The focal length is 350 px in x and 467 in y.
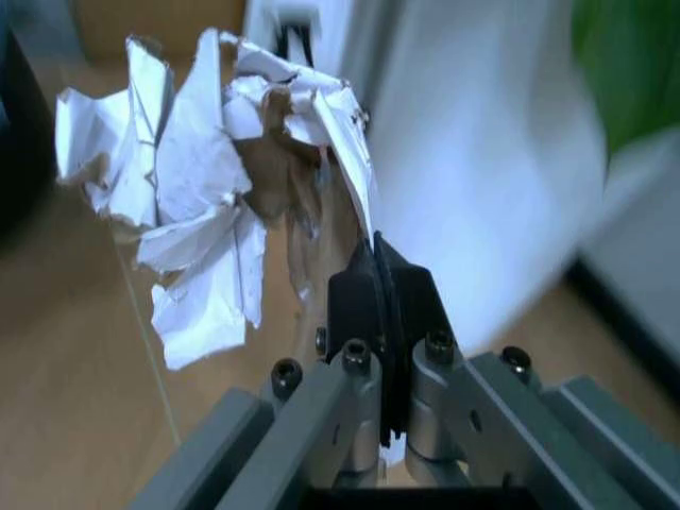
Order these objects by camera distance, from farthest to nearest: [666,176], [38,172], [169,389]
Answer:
[666,176] → [38,172] → [169,389]

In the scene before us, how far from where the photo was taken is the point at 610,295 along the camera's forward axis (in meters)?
0.755

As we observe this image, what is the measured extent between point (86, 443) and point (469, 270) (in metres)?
0.477

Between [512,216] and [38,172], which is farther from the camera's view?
[38,172]

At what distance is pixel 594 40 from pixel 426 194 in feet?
0.744

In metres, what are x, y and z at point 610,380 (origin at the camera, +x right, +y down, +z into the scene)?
(0.566, 0.193, 0.695)

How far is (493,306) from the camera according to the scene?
0.487 meters

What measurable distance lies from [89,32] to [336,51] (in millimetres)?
475

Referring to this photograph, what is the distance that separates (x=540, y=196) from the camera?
38.0cm

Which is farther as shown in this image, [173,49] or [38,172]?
[173,49]

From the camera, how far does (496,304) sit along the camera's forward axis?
0.485 metres

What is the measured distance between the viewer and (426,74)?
0.415 m

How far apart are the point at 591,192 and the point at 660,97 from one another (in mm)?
161

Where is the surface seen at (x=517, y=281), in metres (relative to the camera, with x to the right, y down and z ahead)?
(0.245, 0.025, 0.458)

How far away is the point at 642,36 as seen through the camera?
0.737 feet

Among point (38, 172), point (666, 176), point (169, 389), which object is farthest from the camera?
point (666, 176)

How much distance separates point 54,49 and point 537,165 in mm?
882

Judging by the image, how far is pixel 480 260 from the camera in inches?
17.56

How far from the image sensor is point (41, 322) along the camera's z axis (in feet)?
1.355

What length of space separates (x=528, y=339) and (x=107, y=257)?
748mm

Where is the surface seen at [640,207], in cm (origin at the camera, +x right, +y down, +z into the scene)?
(62.2, -7.4, 68.9)

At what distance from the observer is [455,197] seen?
42.3 centimetres

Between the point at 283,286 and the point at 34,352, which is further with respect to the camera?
the point at 283,286
